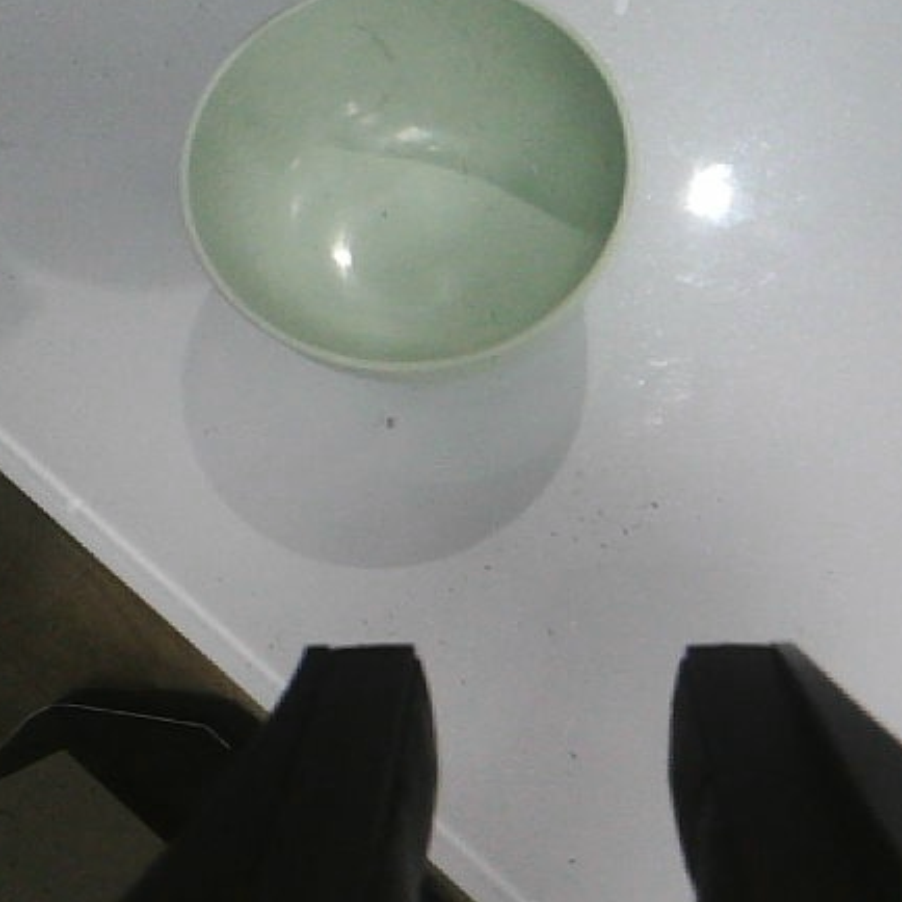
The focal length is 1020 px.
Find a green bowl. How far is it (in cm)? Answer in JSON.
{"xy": [406, 148], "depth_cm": 37.0}
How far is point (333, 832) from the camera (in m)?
0.084
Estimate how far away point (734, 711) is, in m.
0.100
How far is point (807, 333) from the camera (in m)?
0.351
